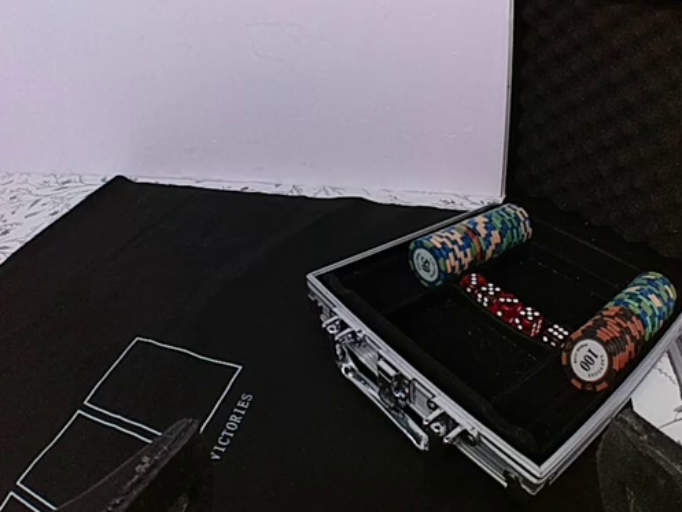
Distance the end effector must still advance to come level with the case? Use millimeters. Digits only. 239
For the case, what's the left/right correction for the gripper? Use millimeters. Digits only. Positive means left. -164
